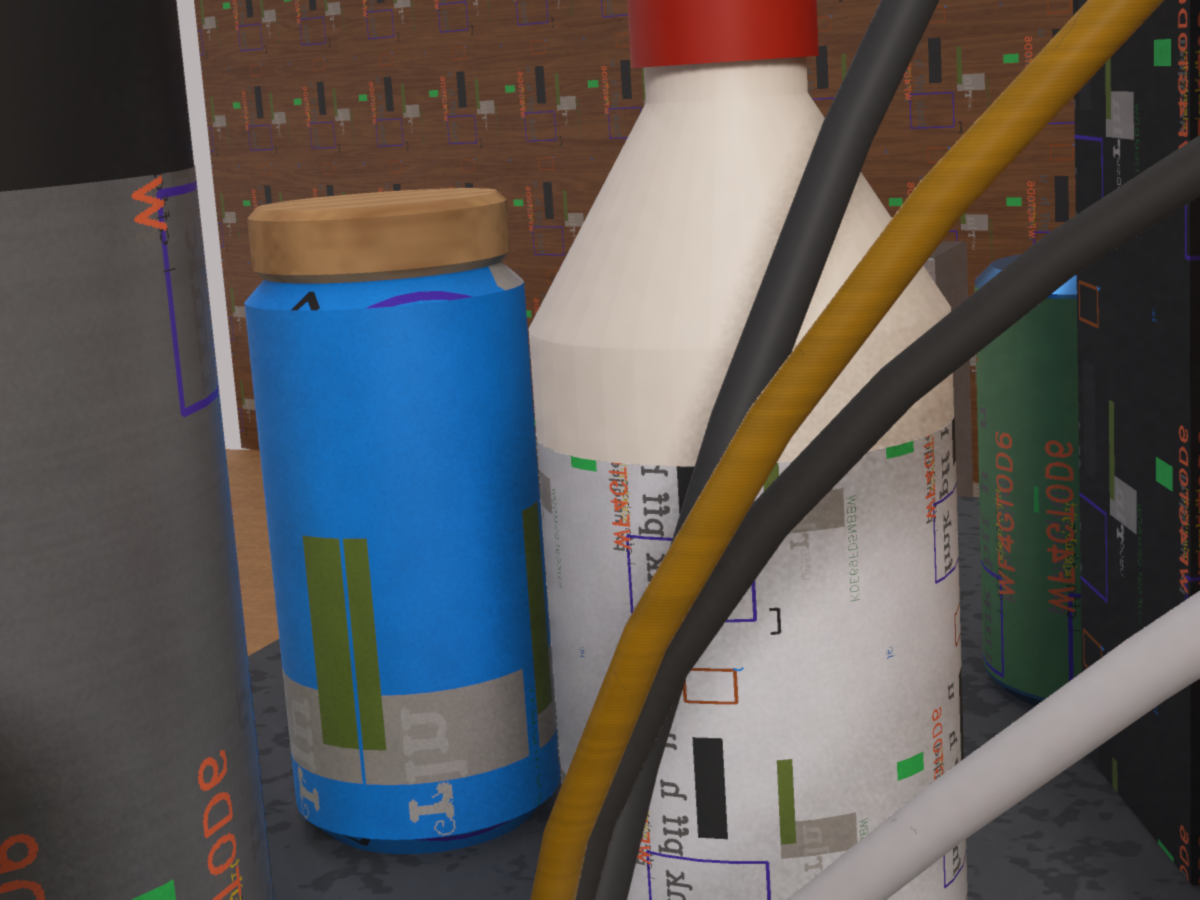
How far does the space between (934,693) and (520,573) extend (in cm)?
12.7

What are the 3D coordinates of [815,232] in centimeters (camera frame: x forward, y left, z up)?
(23.5, -2.7, 2.8)

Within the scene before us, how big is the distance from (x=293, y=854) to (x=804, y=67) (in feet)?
0.702

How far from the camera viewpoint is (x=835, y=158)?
0.774 ft

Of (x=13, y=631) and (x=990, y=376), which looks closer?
(x=13, y=631)

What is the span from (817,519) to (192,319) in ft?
0.315

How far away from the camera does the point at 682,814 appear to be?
288mm

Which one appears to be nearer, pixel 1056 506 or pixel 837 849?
pixel 837 849

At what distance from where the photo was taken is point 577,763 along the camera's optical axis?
0.618 ft

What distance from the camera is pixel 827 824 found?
286mm

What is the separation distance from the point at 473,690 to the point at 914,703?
12.9 centimetres

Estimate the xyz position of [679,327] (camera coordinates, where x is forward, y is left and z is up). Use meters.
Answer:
(0.274, -0.012, 0.018)

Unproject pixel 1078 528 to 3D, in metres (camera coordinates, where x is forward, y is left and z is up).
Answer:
(0.445, -0.115, -0.019)

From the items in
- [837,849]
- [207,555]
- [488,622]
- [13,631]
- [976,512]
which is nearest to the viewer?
[13,631]

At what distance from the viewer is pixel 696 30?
28.1cm

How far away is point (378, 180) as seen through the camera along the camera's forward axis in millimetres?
5072

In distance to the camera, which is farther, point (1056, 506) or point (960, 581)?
point (960, 581)

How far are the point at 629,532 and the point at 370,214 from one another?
0.120 metres

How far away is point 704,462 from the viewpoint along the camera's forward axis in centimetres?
23.4

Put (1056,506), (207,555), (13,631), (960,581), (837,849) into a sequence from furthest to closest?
(960,581), (1056,506), (837,849), (207,555), (13,631)

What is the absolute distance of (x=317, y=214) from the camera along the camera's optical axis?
37.5cm

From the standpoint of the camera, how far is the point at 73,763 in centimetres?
23.1

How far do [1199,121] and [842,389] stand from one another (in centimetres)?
10.6
